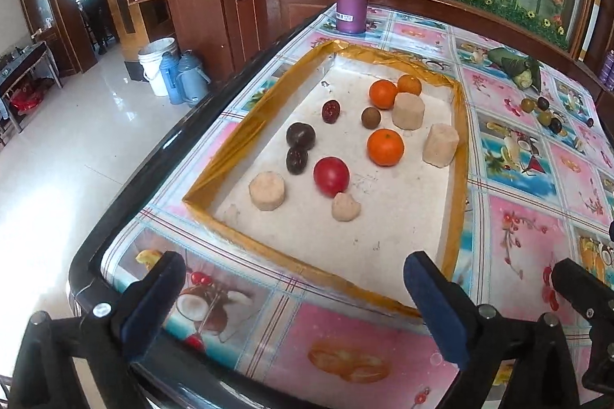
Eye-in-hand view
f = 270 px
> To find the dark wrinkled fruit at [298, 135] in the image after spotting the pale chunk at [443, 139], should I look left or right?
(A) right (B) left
B
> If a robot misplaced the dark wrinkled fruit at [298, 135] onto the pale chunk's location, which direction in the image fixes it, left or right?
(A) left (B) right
A
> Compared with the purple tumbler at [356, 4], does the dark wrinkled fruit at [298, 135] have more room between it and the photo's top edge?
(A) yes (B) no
A
